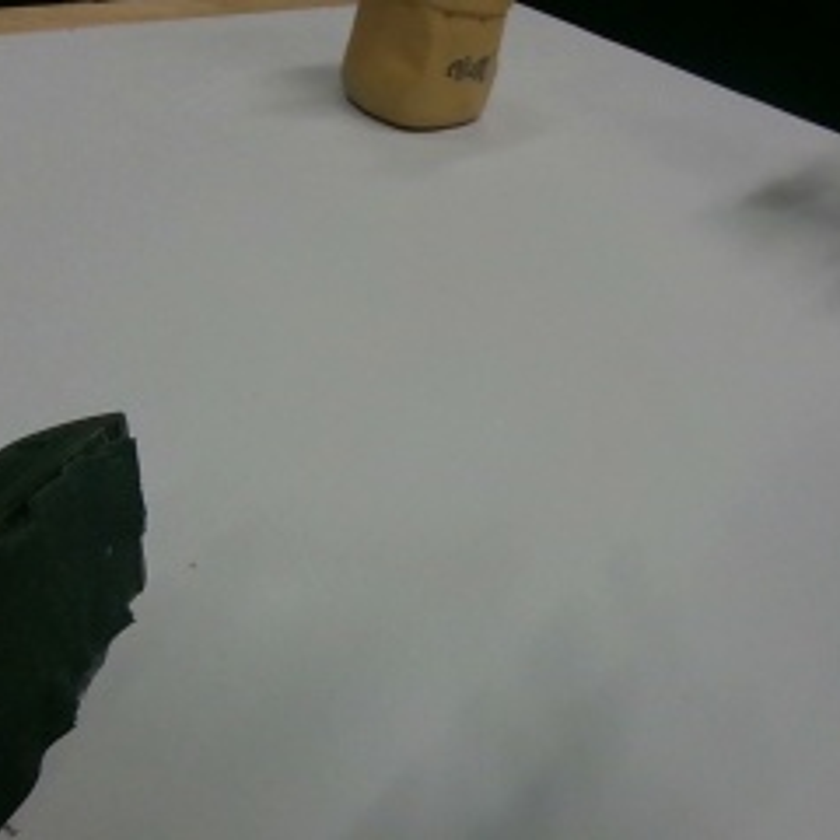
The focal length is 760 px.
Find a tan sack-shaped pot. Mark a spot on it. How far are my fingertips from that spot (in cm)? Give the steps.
Where the fingertips would meet: at (502, 471), depth ≈ 11.4 cm
Tan sack-shaped pot: at (425, 43), depth ≈ 37.1 cm
Forward = object depth - fingertip depth = 37.1 - 11.4 = 25.7 cm
Right of the fingertips ≈ -1.6 cm
Down from the fingertips ≈ -19.2 cm
Total distance = √(forward² + right² + down²) = √(25.7² + (-1.6)² + (-19.2)²) = 32.1 cm
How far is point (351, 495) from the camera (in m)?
0.202
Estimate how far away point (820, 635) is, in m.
0.200
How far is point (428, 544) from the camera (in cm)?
19.4
